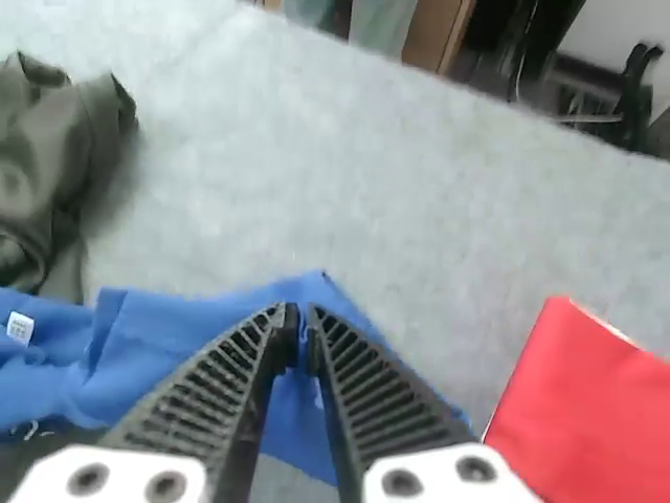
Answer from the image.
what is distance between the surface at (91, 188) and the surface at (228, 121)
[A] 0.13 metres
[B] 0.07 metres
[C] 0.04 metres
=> [A] 0.13 metres
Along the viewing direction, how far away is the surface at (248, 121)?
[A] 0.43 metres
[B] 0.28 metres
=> [A] 0.43 metres
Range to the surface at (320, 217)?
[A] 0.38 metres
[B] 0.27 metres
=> [A] 0.38 metres
